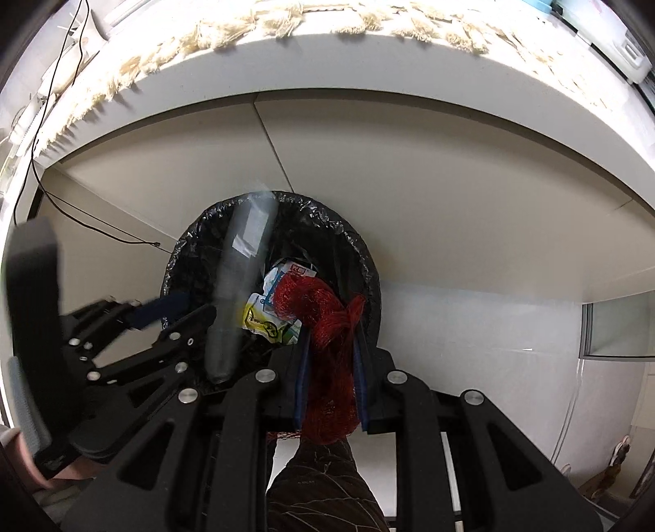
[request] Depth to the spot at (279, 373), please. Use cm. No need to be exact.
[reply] 8 cm
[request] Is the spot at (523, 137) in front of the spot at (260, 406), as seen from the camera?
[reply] No
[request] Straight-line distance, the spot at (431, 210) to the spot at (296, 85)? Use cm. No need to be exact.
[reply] 19 cm
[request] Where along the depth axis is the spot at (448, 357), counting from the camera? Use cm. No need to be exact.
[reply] 79 cm
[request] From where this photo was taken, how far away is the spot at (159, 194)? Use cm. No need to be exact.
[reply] 30 cm
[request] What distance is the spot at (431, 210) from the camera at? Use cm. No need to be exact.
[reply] 25 cm
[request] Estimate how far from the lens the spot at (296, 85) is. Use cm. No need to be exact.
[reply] 10 cm
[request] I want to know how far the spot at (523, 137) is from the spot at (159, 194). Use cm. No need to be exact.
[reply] 43 cm
